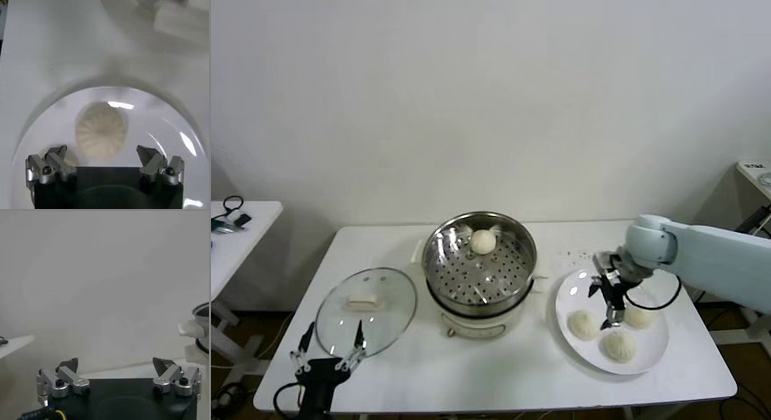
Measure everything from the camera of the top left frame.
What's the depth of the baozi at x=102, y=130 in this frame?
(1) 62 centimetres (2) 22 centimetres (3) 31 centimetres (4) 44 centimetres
3
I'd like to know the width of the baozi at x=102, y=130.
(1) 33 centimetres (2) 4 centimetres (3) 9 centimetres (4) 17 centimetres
3
